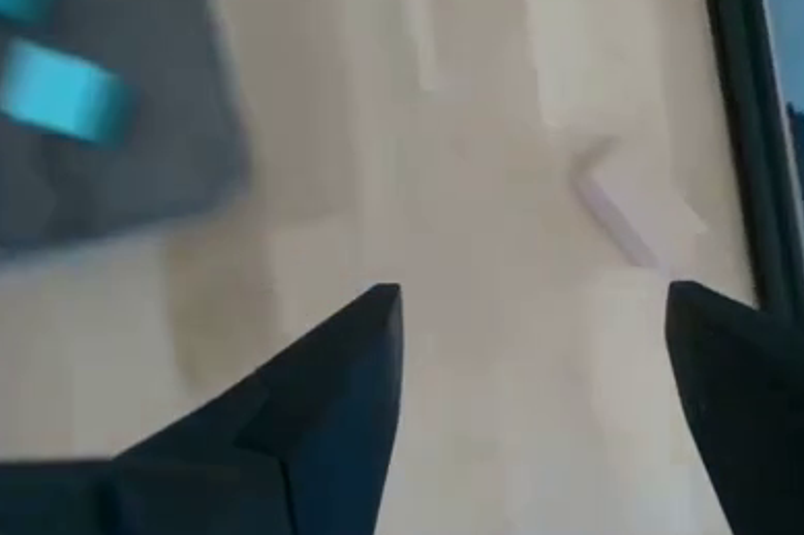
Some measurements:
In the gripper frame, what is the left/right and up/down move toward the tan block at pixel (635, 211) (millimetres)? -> You'd move 68mm right and 61mm down.
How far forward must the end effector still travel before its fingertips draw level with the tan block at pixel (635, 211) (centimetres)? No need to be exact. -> 21cm forward.
